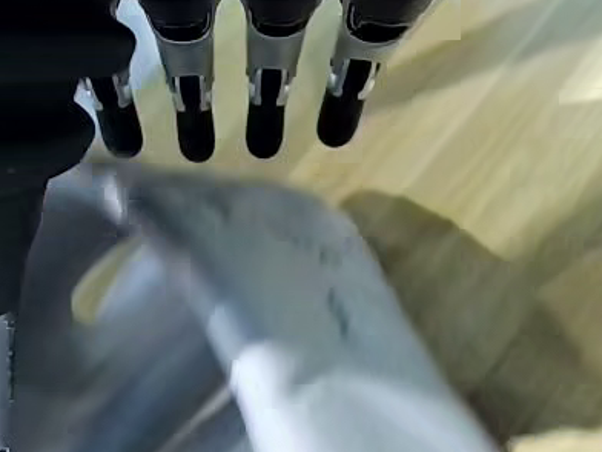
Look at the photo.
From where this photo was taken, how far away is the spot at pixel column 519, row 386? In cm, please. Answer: 15cm
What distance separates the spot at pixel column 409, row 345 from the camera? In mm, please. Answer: 143mm
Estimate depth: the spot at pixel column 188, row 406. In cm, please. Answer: 19cm
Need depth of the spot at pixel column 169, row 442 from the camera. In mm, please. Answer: 184mm
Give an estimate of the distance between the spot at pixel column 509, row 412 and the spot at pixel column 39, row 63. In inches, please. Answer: 6in
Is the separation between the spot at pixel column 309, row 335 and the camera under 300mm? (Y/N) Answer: Y
